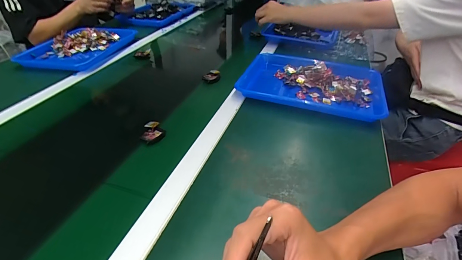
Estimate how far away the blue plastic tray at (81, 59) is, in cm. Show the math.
Opposite edges: (11, 60), (136, 31)
Physical span ~ 41.1 cm
Apparent span = sqrt((136 - 11)**2 + (60 - 31)**2) = 128 px
Focal length ~ 260 px
Distance from the camera = focal length * physical span / apparent span = 260 * 41.1 / 128 = 83.5 cm
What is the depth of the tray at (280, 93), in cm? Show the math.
Opposite edges: (238, 78), (388, 109)
Physical span ~ 38.8 cm
Apparent span = sqrt((388 - 238)**2 + (109 - 78)**2) = 153 px
Distance from the camera = focal length * physical span / apparent span = 260 * 38.8 / 153 = 65.9 cm
